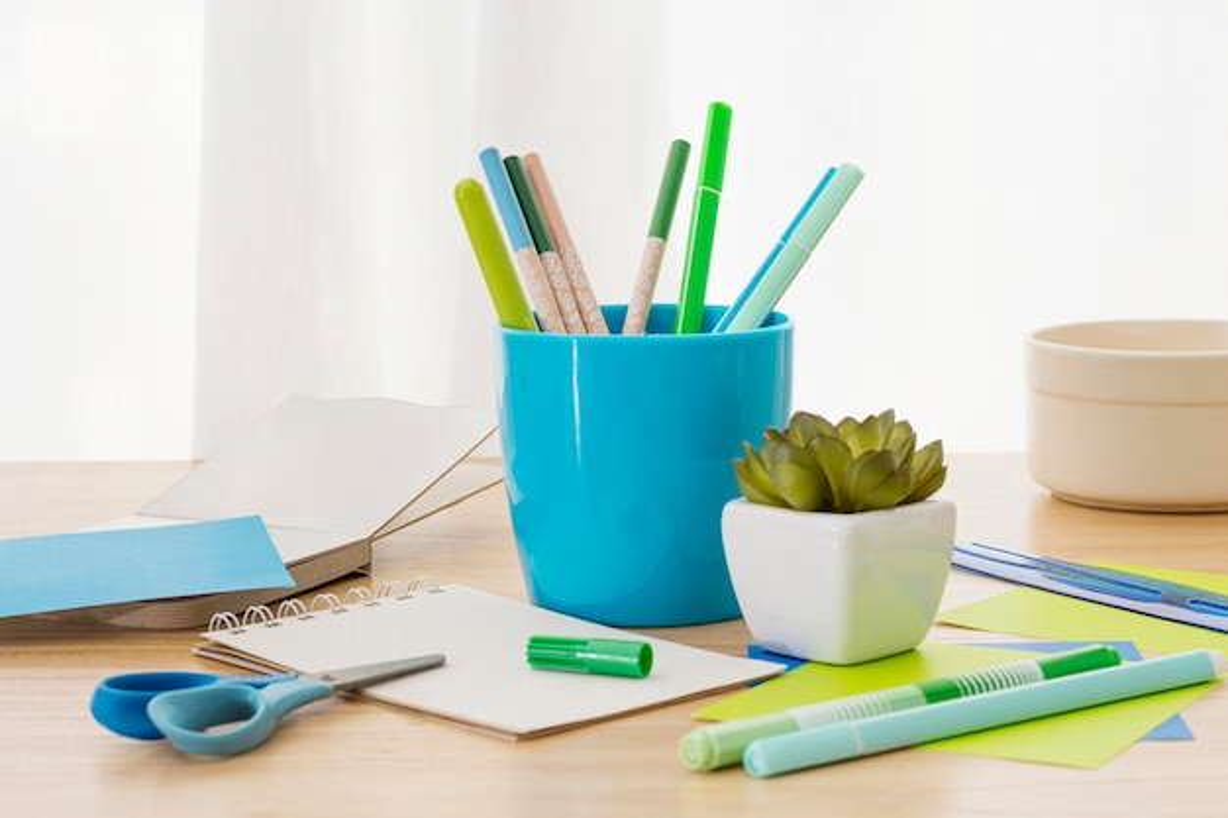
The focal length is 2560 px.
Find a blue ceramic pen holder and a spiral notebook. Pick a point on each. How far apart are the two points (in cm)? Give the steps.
Blue ceramic pen holder: at (632, 461), depth ≈ 78.2 cm
Spiral notebook: at (471, 656), depth ≈ 74.3 cm
Offset in the image plane ≈ 7.3 cm
Depth offset = 78.2 - 74.3 = 3.9 cm
Straight-line distance = sqrt(offset in the image plane^2 + depth offset^2) = sqrt(7.3^2 + 3.9^2) = 8.3 cm
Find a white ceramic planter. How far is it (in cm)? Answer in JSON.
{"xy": [838, 577], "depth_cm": 72.4}
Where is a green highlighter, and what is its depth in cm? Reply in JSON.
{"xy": [883, 701], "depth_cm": 67.6}
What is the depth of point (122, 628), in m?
0.80
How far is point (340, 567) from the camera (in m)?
0.87
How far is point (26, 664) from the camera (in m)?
0.76
